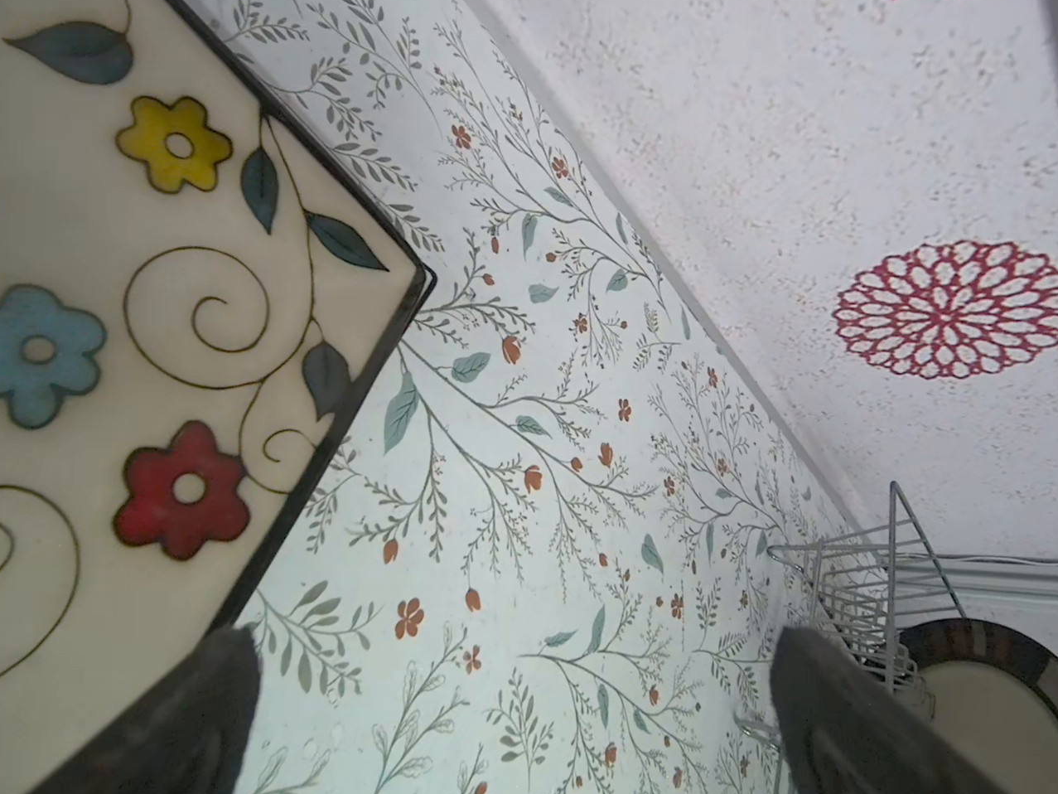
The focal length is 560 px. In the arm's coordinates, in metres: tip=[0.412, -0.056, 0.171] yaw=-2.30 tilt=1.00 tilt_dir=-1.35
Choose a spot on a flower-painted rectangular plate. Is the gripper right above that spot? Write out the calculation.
Flower-painted rectangular plate: at (95, 292)
Where the gripper would land: (251, 597)
Error right in the picture ≈ -0.055 m
Error up in the picture ≈ 0.087 m
Picture right, in the arm's axes = (cos(yaw), sin(yaw)) = (cos(-2.30), sin(-2.30)) = (-0.666, -0.746)
Picture up, in the arm's axes = (-sin(yaw), cos(yaw)) = (0.746, -0.666)
Move = error right * picture right + error up * picture up = -0.055 * (-0.666, -0.746) + 0.087 * (0.746, -0.666) = (0.102, -0.017) m
Target = tip + move = (0.412, -0.056) + (0.102, -0.017) = (0.514, -0.073) m
Length of the move = sqrt(0.102^2 + (-0.017)^2) = 0.103 m
Lined up (within 0.02 m)? 0.103 >= 0.02, so no
